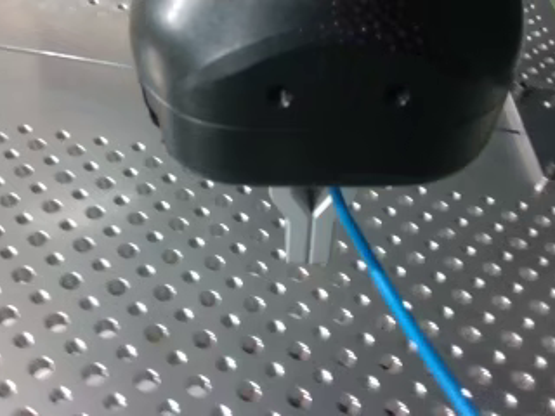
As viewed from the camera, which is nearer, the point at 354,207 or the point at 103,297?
the point at 103,297

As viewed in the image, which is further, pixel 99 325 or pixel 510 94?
pixel 510 94

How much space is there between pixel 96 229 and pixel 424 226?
0.551 feet

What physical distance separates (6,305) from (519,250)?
25.1cm

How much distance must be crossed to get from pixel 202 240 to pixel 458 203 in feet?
0.484

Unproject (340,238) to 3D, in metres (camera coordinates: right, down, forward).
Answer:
(0.032, 0.016, 0.268)

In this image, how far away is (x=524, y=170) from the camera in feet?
1.083

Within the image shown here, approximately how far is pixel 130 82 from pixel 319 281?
175 mm

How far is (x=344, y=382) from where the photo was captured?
0.712 ft

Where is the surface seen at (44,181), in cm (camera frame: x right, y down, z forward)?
(-11.6, -1.3, 26.2)

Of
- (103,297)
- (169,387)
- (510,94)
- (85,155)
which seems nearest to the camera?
(169,387)

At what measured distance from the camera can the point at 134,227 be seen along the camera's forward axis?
252 millimetres

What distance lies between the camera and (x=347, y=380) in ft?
0.714

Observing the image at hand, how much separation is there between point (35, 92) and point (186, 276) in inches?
5.99

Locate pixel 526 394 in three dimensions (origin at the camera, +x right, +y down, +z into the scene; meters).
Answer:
(0.107, 0.080, 0.227)

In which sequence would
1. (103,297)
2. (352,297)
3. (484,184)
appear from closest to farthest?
(103,297), (352,297), (484,184)

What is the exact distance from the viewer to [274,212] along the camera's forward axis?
0.896ft

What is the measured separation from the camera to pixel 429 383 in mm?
222

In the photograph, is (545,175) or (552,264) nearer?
(552,264)

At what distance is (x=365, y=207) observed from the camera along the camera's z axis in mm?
287

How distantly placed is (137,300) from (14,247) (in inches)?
2.44

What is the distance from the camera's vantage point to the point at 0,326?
0.209 meters

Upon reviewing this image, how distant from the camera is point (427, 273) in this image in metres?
0.263
